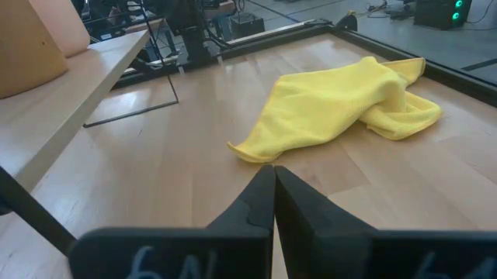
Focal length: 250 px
What forward advance puts the fingertips level with the yellow cloth at pixel column 320, row 100?
Options: 26 cm | 57 cm
=> 26 cm
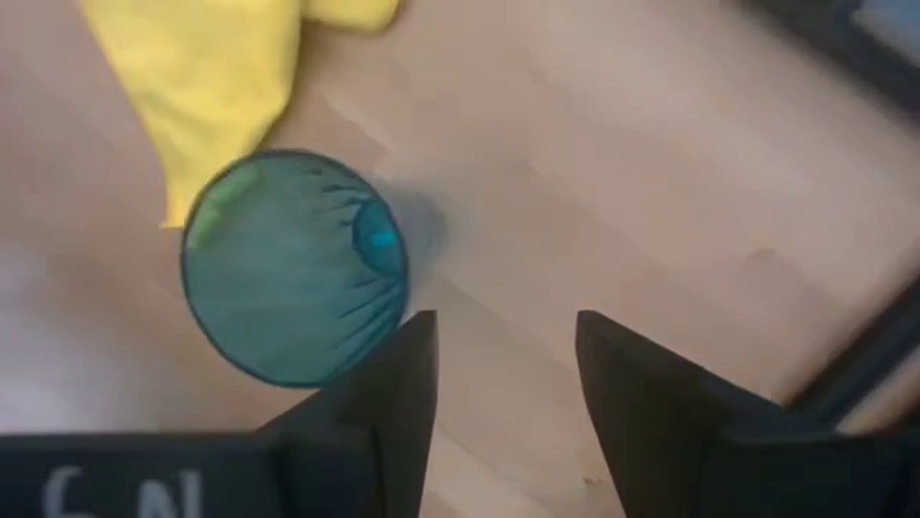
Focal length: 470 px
What forward advance puts the fingertips level with the yellow cloth at pixel column 199, row 52?
Options: 25 cm | 45 cm | 14 cm | 82 cm
=> 25 cm
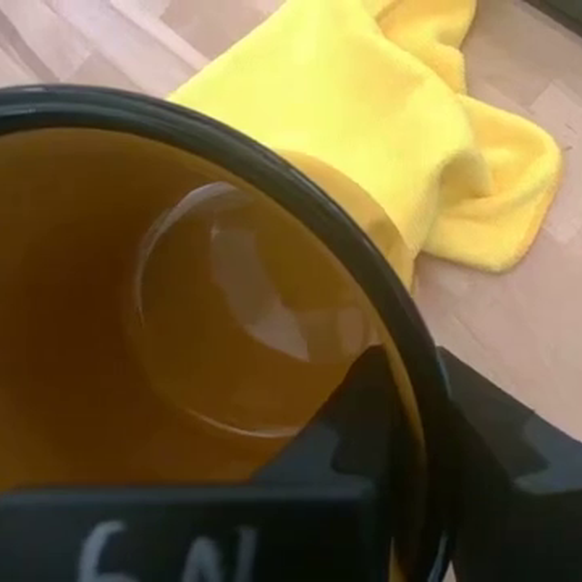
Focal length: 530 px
What forward advance puts the fingertips level with the yellow cloth at pixel column 338, row 83?
Options: 23 cm | 12 cm | 4 cm | 7 cm
=> 23 cm
